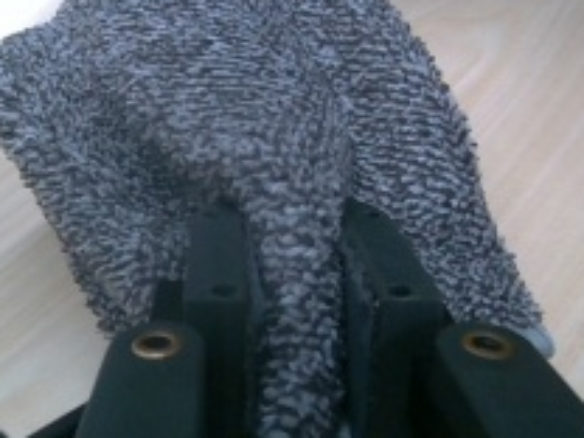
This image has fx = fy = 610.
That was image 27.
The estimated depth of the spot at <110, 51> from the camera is 104mm.
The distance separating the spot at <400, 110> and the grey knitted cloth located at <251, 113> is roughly 26mm.
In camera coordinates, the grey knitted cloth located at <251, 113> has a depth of 96mm.
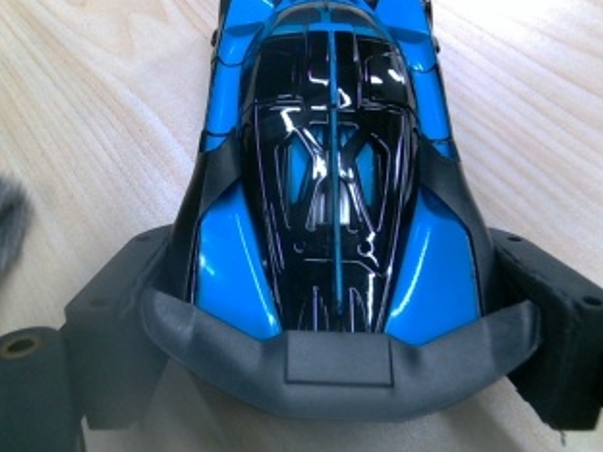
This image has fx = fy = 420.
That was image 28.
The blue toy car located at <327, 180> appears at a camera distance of 74mm.
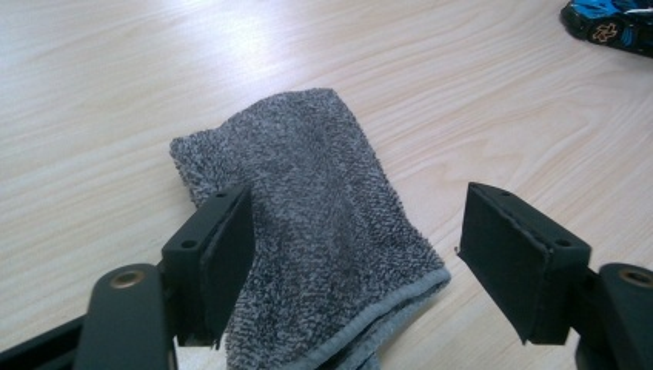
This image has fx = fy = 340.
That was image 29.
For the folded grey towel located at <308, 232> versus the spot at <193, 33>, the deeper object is the spot at <193, 33>.
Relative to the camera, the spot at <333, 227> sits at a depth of 144mm.
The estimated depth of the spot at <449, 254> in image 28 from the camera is 72mm.
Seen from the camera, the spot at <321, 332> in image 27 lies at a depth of 85mm.
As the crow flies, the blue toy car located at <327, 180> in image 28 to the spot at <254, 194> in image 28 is 13mm.
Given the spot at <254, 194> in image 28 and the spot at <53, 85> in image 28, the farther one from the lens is the spot at <53, 85> in image 28.
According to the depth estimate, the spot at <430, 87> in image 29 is 255mm from the camera.
